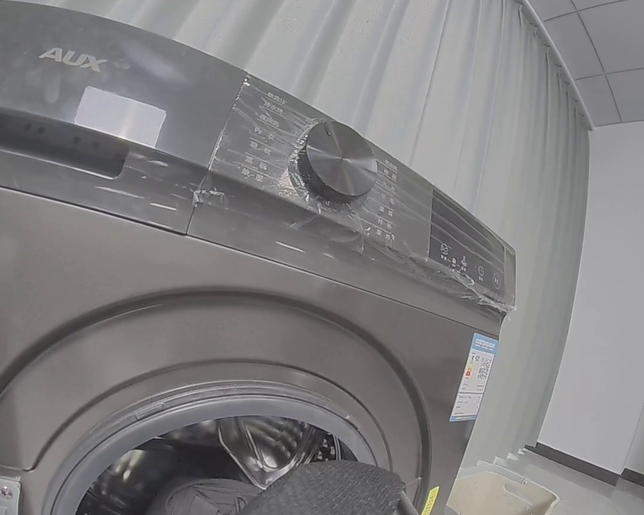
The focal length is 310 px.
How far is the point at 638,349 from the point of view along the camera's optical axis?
4.569 ft

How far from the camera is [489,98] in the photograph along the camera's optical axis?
49.42 inches

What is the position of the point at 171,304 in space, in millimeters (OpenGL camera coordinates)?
(-95, -26, -185)

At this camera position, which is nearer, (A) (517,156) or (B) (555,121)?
(A) (517,156)

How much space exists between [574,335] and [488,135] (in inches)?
67.38

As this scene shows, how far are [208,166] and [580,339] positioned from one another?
102.70 inches

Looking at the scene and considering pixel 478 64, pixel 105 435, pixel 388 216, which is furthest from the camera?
pixel 478 64

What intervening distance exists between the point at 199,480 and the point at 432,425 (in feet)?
1.130

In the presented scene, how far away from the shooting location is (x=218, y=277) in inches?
7.57

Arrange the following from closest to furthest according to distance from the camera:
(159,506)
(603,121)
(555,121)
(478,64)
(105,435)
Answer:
(105,435)
(159,506)
(478,64)
(555,121)
(603,121)

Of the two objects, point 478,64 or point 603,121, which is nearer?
point 478,64

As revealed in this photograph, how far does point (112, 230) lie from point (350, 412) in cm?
22.7

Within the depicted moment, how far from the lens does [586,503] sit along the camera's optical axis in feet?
3.084

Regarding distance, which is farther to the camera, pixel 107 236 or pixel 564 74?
pixel 564 74

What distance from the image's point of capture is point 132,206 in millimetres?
168

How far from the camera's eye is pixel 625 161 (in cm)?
184.3

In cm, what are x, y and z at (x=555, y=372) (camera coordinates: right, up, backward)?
(173.4, -78.9, -177.8)

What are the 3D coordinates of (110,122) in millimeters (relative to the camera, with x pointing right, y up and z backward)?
(-118, 79, -155)

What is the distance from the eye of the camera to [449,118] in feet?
3.637

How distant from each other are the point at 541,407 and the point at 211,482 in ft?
7.666

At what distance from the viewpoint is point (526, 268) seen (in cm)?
142.5

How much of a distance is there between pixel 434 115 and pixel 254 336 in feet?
3.702

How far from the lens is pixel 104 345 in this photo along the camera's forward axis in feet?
0.543
